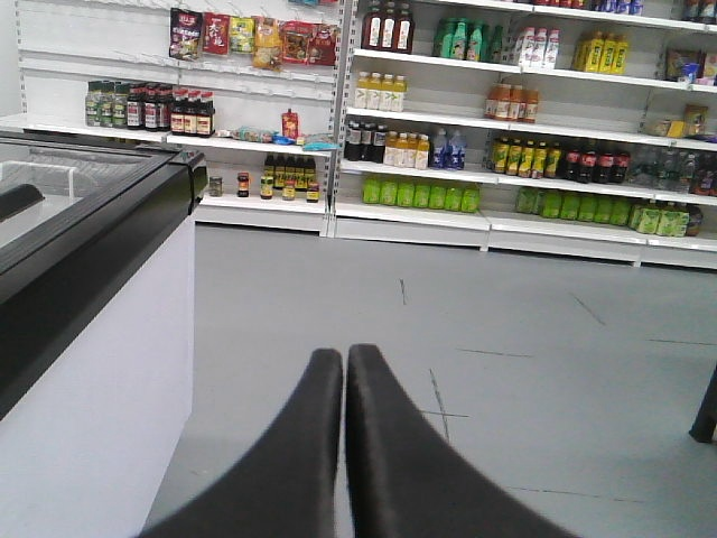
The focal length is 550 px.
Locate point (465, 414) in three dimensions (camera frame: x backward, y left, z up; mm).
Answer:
(-1675, -350, -501)

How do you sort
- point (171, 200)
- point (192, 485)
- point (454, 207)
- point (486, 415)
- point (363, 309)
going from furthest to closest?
point (454, 207)
point (363, 309)
point (486, 415)
point (192, 485)
point (171, 200)

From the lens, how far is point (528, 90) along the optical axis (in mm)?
3098

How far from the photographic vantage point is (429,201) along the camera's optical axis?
3.227m

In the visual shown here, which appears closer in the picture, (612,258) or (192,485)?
(192,485)

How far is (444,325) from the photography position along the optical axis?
220.6cm

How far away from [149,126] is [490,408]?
2272 mm

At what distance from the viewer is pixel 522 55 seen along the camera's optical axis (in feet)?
9.575

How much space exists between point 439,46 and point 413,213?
35.57 inches

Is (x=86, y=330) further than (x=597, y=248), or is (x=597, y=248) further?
(x=597, y=248)

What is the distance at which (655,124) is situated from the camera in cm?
318.7

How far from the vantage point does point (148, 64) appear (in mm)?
3094

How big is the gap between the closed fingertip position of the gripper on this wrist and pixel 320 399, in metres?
0.025

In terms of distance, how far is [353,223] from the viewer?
10.022 ft

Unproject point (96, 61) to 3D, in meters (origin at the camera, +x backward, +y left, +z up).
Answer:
(-3.082, 1.396, 1.033)

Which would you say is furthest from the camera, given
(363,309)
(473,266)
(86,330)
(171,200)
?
(473,266)

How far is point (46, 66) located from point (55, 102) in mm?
195

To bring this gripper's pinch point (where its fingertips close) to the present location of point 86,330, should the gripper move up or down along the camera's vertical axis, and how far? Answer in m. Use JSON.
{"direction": "down", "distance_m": 0.049}

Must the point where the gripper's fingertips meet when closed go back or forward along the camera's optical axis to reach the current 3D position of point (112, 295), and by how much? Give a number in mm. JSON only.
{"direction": "forward", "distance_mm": 448}

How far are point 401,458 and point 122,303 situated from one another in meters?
0.615

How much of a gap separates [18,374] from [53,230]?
0.164 metres

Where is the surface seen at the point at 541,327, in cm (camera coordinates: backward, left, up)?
(-229.1, -79.1, -33.0)

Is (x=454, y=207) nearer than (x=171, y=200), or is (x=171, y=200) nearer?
(x=171, y=200)

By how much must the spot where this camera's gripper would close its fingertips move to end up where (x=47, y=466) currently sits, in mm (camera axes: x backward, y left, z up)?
(-364, 262, -160)

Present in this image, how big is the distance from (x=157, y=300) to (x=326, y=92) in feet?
8.569

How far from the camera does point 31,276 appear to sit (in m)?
0.424

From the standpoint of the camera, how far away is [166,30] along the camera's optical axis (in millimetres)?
3033
